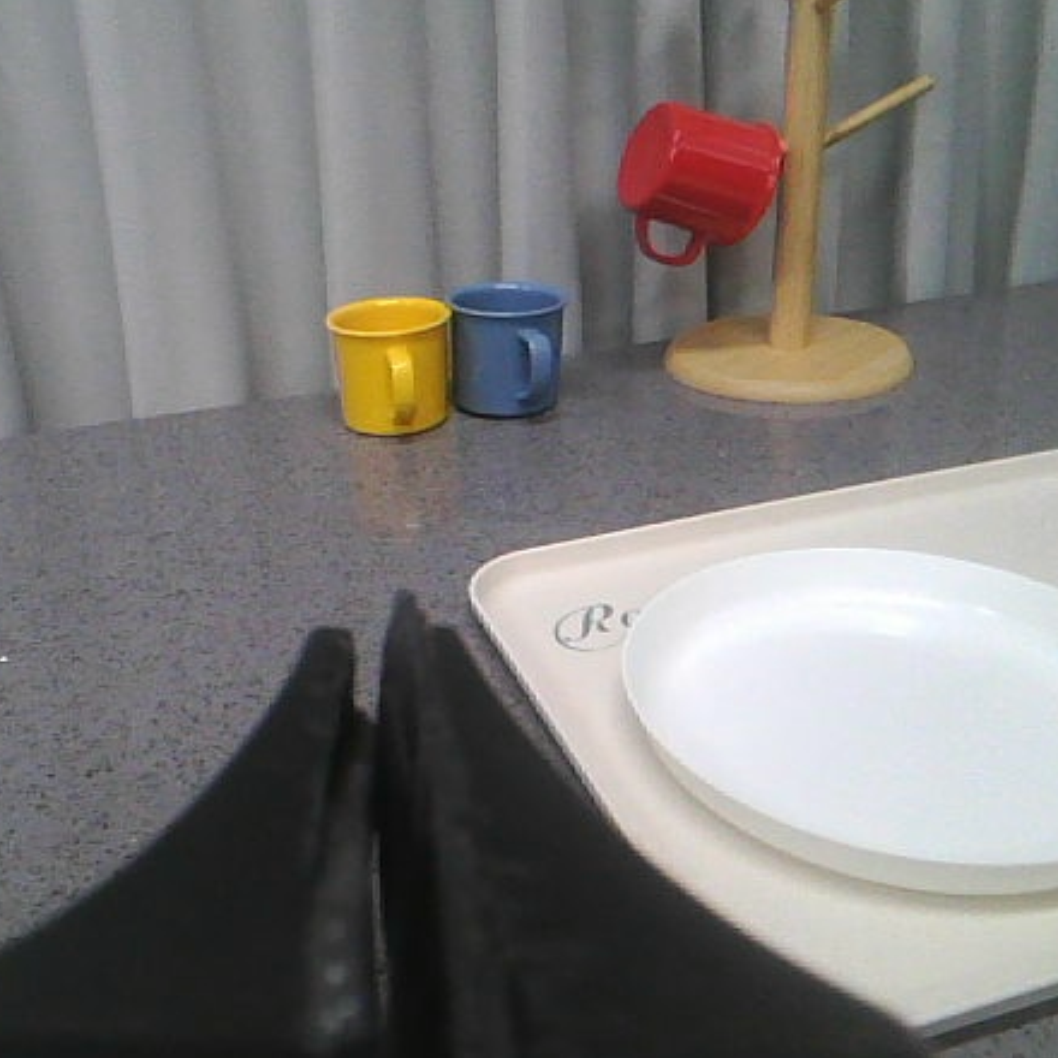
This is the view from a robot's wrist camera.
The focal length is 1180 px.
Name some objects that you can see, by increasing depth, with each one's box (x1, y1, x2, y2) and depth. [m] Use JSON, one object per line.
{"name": "red mug", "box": [618, 101, 786, 267], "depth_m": 0.687}
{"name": "yellow mug", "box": [327, 296, 452, 435], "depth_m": 0.695}
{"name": "blue mug", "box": [450, 281, 567, 416], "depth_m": 0.709}

